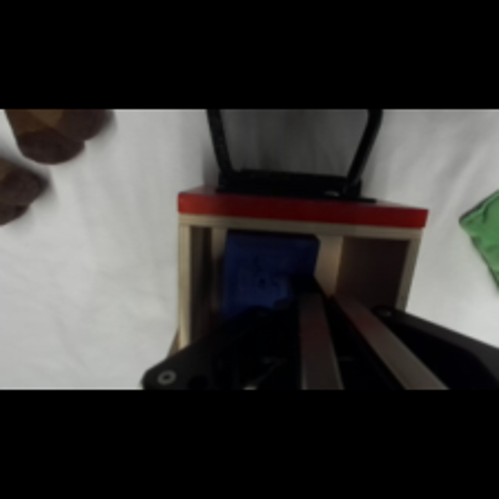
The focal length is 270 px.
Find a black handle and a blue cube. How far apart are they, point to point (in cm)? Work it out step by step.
Black handle: at (290, 183), depth ≈ 15.5 cm
Blue cube: at (263, 275), depth ≈ 16.2 cm
Difference in the image plane ≈ 5.5 cm
Depth difference = 16.2 − 15.5 = 0.7 cm
Total distance = √(difference in the image plane² + depth difference²) = √(5.5² + 0.7²) = 5.5 cm
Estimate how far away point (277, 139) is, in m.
0.193
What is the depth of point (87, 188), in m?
0.205
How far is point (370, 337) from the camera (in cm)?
8.7
